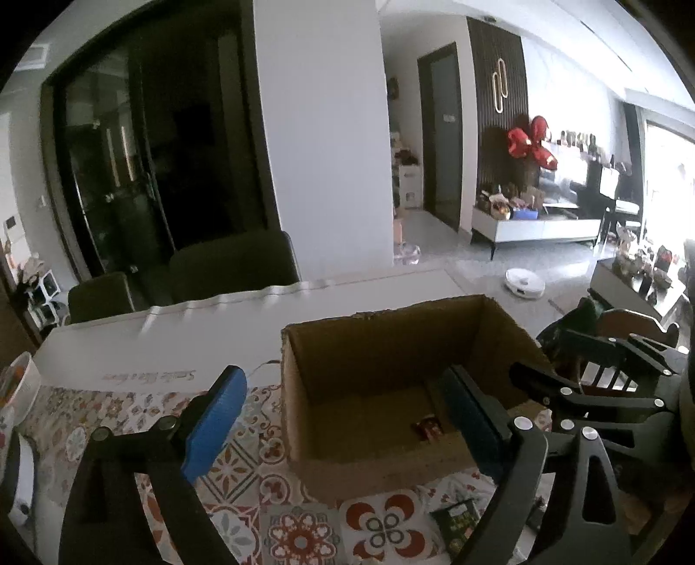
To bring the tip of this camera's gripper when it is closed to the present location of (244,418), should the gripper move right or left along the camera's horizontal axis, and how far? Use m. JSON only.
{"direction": "left", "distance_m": 0.144}

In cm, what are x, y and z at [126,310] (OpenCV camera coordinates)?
(-65.1, 4.6, 60.2)

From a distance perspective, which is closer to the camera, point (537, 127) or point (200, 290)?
point (200, 290)

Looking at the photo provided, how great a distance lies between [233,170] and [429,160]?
103.64 inches

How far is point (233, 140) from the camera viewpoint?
44.91 inches

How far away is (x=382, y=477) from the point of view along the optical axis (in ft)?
0.606

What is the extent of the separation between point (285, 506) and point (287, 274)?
526 mm

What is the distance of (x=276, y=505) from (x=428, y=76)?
12.265 feet

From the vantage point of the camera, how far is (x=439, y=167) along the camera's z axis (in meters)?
2.846

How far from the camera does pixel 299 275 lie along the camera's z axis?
0.673 m

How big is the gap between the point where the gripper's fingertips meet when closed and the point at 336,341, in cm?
14.9

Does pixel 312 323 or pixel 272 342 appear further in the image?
pixel 272 342

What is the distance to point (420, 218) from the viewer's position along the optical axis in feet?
10.160

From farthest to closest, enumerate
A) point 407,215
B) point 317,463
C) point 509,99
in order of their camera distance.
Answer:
point 407,215, point 509,99, point 317,463

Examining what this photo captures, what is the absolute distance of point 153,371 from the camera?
1.357 feet

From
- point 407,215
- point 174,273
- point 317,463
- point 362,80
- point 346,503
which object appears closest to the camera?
point 317,463

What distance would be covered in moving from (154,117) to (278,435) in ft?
5.307

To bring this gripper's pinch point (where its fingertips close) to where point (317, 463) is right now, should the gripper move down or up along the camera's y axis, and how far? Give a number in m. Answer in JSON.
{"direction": "down", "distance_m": 0.075}

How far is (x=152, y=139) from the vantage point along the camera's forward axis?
99.3cm

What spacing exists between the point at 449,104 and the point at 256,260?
9.377ft

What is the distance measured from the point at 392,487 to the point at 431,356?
0.166 metres

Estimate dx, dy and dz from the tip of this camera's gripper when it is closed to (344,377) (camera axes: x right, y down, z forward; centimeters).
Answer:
(0.0, 6.4, 18.3)

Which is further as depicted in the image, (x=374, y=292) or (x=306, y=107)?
(x=306, y=107)

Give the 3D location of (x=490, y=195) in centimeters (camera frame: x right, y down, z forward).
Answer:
(126.6, -86.7, 196.2)

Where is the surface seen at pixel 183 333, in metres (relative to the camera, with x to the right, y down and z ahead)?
(-0.352, 0.082, 0.506)

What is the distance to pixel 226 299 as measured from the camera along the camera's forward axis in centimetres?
59.7

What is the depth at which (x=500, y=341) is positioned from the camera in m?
0.261
